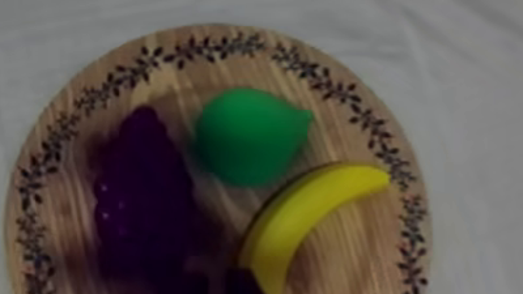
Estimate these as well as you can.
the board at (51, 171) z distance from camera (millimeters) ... 332
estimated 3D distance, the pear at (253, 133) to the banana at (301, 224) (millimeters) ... 66
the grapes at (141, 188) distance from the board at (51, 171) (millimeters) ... 77
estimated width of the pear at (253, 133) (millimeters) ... 68
